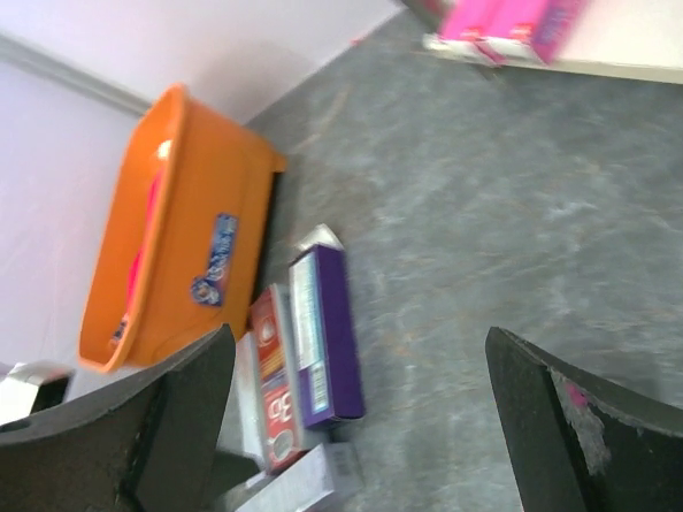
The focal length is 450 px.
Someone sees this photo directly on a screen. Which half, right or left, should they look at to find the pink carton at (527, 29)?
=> right
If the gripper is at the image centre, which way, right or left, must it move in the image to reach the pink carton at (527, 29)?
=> right
